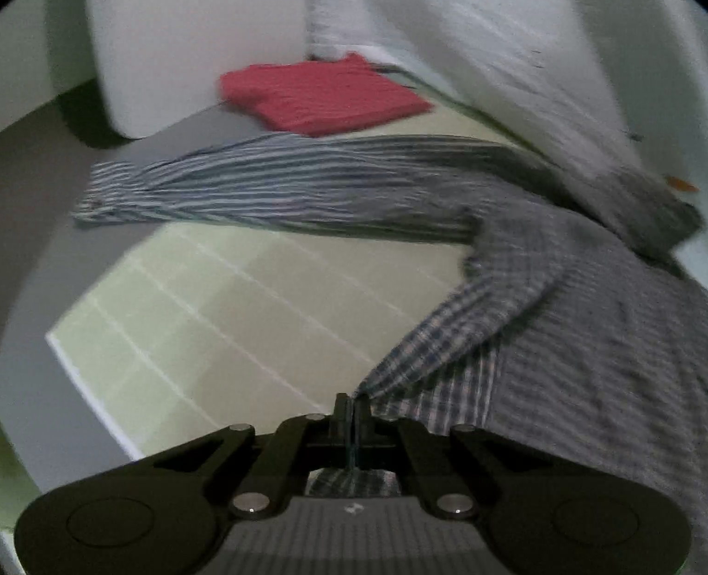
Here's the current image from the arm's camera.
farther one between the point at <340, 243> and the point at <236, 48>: the point at <236, 48>
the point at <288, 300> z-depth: 0.245 m
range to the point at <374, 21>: 0.476 m
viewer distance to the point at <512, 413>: 0.207 m
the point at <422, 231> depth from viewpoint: 0.306 m
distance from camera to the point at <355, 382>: 0.214 m
